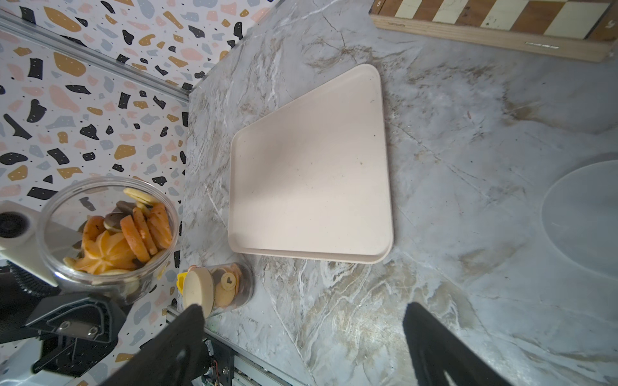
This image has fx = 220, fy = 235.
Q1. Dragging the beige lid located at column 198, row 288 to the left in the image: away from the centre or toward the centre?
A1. Away from the centre.

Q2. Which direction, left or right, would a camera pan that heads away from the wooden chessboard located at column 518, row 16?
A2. Left.

